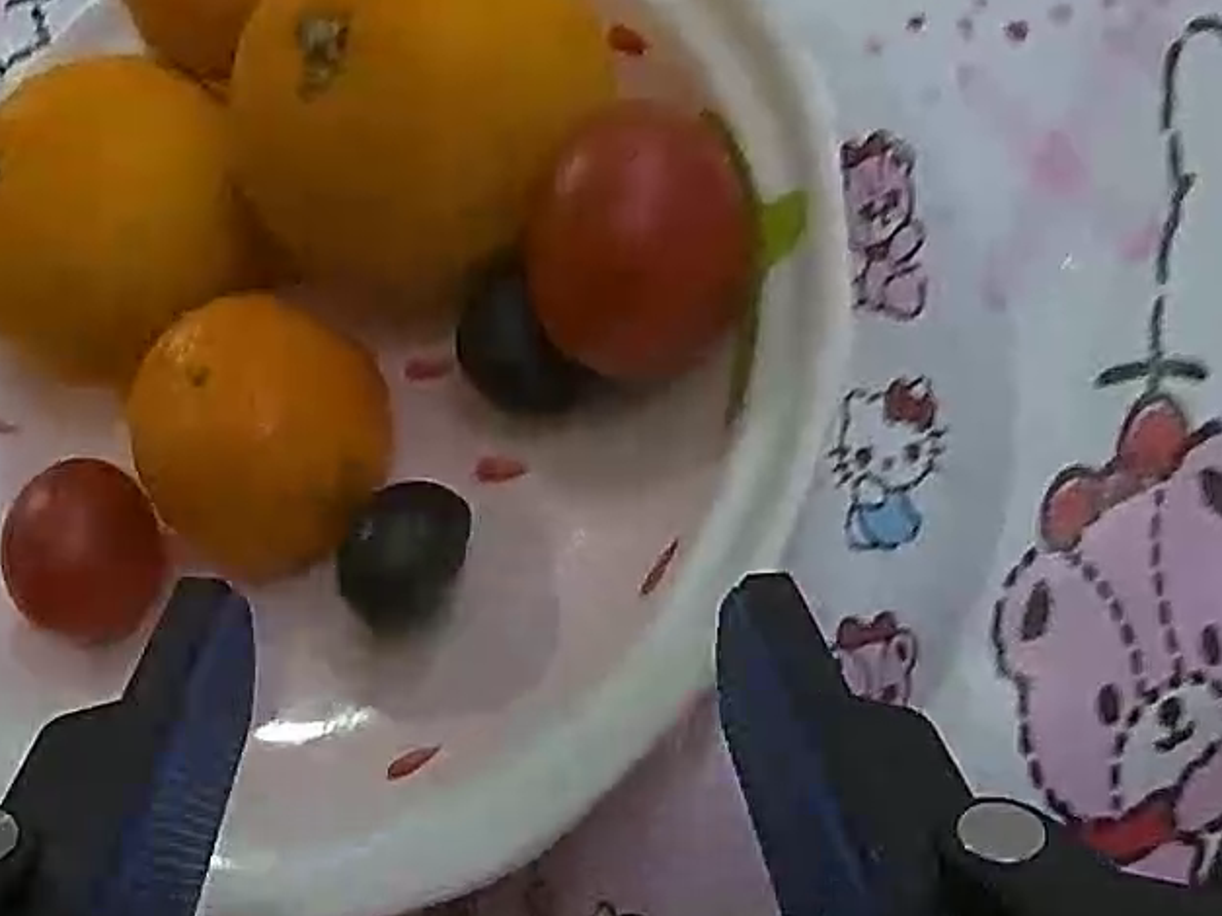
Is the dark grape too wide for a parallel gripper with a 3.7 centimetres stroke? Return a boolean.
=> False
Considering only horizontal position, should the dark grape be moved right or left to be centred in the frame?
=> Right
